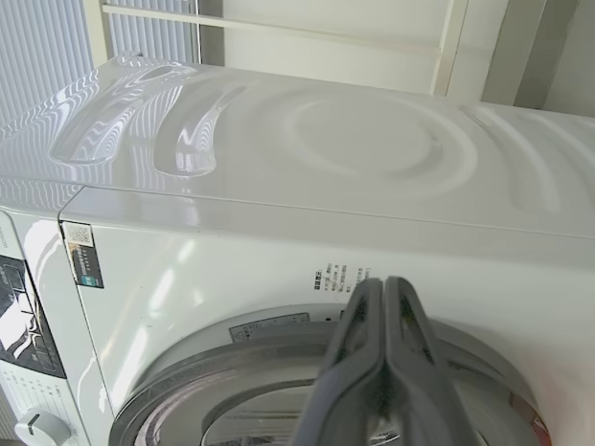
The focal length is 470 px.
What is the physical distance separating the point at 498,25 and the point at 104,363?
130.4 centimetres

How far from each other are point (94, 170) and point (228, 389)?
24.9cm

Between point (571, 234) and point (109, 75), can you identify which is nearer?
point (571, 234)

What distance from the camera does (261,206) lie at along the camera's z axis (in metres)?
0.454

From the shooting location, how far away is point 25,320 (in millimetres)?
497

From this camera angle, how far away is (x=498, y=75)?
4.219 feet

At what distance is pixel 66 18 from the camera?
4.790ft

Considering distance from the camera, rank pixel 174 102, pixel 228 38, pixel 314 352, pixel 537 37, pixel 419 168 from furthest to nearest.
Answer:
pixel 228 38 → pixel 537 37 → pixel 174 102 → pixel 419 168 → pixel 314 352

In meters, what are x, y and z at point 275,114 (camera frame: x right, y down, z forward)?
(-0.029, -0.148, 0.665)

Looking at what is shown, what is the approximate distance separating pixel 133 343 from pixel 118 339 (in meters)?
0.015

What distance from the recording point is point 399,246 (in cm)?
40.5

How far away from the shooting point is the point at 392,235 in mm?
419

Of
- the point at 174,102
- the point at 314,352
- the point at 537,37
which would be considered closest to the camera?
the point at 314,352

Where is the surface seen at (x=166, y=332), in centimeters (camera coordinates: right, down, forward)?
(-12.9, 11.0, 48.2)

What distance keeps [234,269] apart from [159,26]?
4.003ft

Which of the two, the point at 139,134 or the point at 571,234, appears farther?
the point at 139,134

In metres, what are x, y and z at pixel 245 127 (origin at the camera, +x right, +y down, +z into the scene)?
(-0.064, -0.119, 0.614)

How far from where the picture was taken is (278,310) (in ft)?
1.472

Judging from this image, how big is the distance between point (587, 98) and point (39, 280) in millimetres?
1012

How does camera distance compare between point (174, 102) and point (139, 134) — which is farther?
point (174, 102)

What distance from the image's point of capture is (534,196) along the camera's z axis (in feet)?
1.619

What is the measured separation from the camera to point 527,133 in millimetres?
670

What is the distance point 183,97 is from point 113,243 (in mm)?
332
